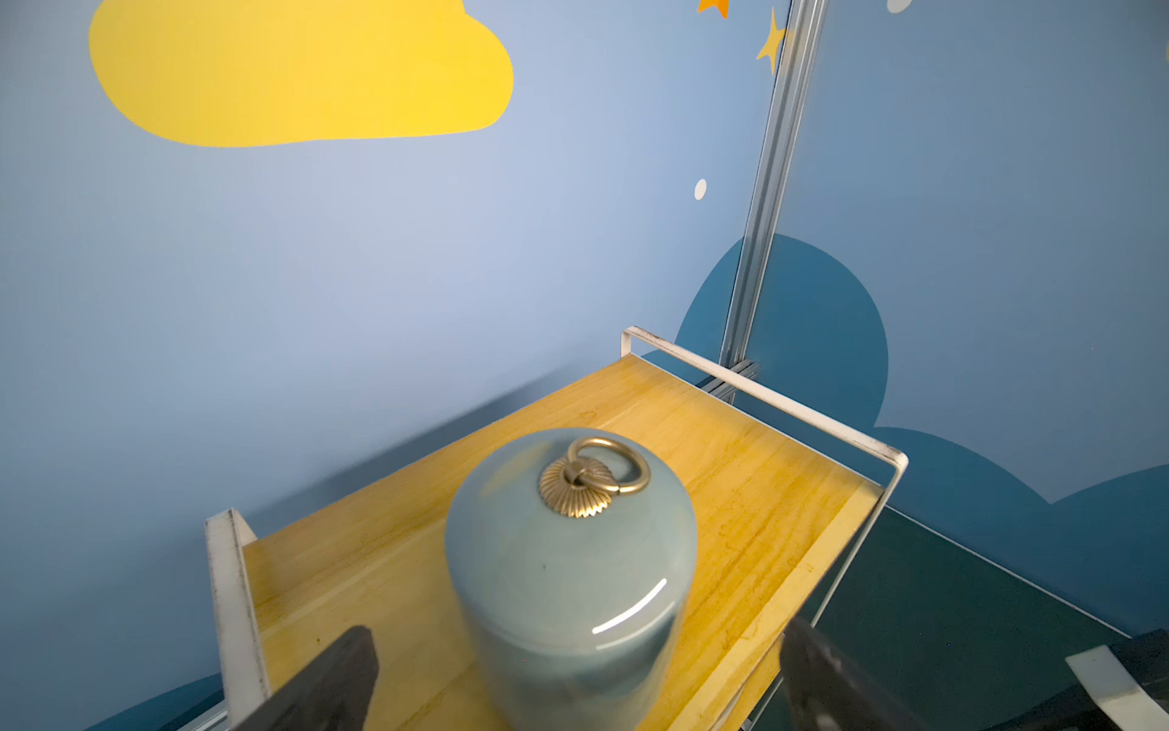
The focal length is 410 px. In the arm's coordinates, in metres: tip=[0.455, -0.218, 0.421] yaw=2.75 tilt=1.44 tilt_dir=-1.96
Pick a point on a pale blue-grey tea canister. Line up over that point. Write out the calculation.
Pale blue-grey tea canister: at (570, 521)
Where the gripper would land: (577, 637)
Offset right in the image: about -0.002 m
Offset up in the image: about 0.024 m
Image right, in the arm's axes = (cos(yaw), sin(yaw)) = (cos(2.75), sin(2.75)) = (-0.924, 0.382)
Image up, in the arm's axes = (-sin(yaw), cos(yaw)) = (-0.382, -0.924)
Move = offset right * image right + offset up * image up = -0.002 * (-0.924, 0.382) + 0.024 * (-0.382, -0.924) = (-0.007, -0.023) m
New position = tip + move = (0.455, -0.218) + (-0.007, -0.023) = (0.448, -0.241) m
Distance to move = sqrt((-0.007)^2 + (-0.023)^2) = 0.024 m
Lined up already (within 0.02 m)? 0.024 >= 0.02, so no
